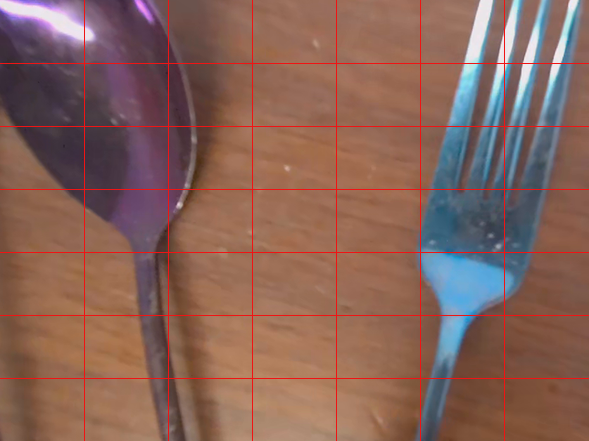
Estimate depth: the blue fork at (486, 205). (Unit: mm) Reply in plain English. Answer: The camera's distance to the blue fork at (486, 205) comes out to 94 mm.
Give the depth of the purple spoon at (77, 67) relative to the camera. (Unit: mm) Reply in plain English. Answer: The z-distance from the camera to the purple spoon at (77, 67) is 109 mm.
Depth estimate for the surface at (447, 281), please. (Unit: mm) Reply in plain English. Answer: The surface at (447, 281) sits 94 mm from the camera.
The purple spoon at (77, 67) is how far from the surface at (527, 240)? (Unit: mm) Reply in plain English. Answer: Taking depth into account, the surface at (527, 240) and the purple spoon at (77, 67) are 93 mm apart.
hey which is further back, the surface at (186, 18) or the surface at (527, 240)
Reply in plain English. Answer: Between the surface at (186, 18) and the surface at (527, 240), the object deeper in the scene is the surface at (186, 18).
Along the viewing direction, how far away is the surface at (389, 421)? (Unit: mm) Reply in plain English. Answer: The camera sees the surface at (389, 421) at a depth of 102 mm.
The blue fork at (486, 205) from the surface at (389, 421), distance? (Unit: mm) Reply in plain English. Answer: A straight line from the blue fork at (486, 205) to the surface at (389, 421) would be 50 mm long.
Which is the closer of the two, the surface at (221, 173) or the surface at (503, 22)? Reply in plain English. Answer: The surface at (221, 173) and the surface at (503, 22) differ in depth, and the closer of them is the surface at (503, 22).
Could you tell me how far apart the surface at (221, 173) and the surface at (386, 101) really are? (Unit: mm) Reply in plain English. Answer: The surface at (221, 173) and the surface at (386, 101) sit about 40 mm from each other.
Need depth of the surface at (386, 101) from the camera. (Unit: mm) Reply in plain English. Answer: Relative to the camera, the surface at (386, 101) sits at a depth of 104 mm.
